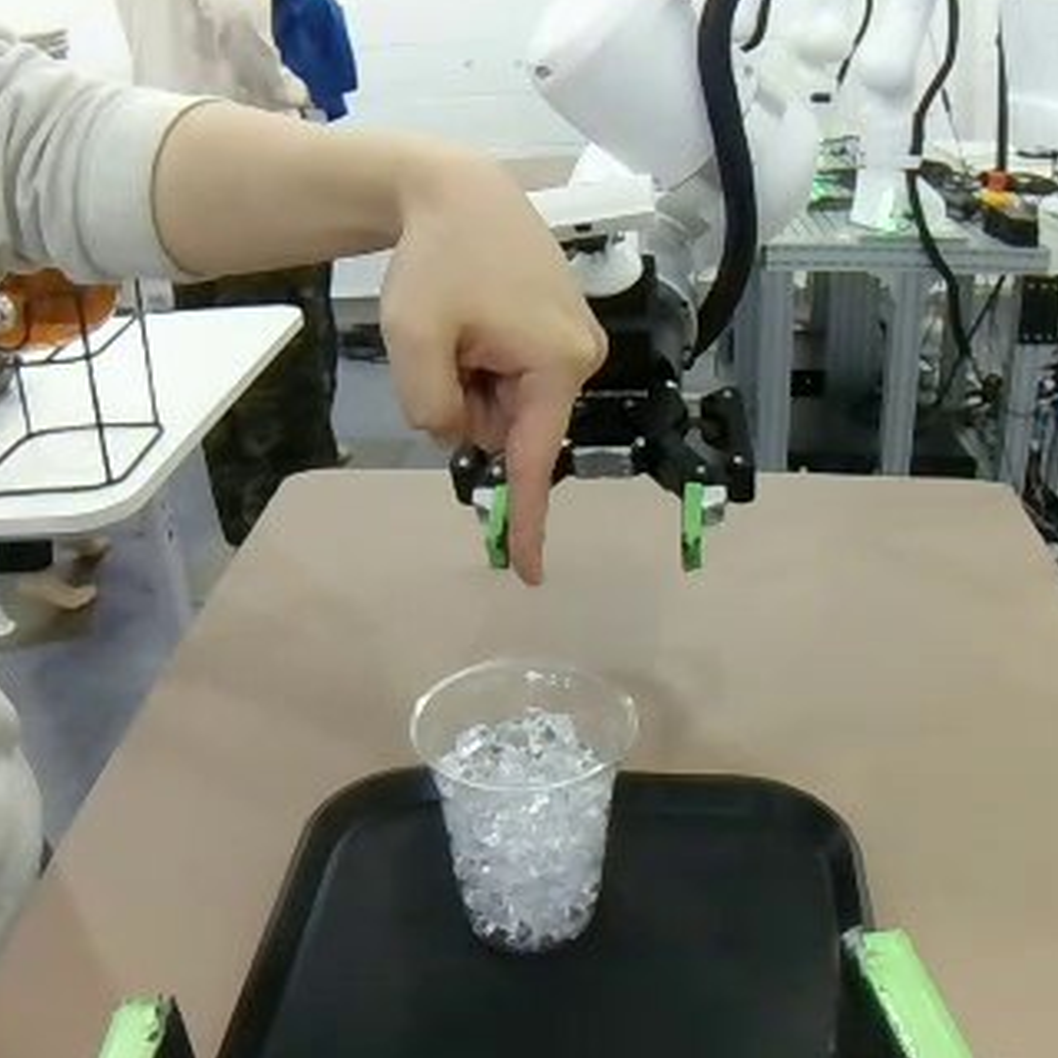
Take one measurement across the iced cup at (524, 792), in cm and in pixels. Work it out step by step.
Physical size ≈ 12.6 cm
Edge pixels: (524, 662), (524, 950)
Size in pixels = 950 − 662 = 288 px
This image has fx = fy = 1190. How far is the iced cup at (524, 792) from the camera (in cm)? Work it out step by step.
Distance from the camera = focal length × physical size / size in pixels = 1190 × 12.6 / 288 = 52.1 cm
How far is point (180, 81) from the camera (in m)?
1.974
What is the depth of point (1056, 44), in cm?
207.3
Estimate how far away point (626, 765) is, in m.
0.629
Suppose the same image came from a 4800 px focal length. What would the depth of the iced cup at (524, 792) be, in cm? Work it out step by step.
Distance from the camera = focal length × physical size / size in pixels = 4800 × 12.6 / 288 = 210.0 cm
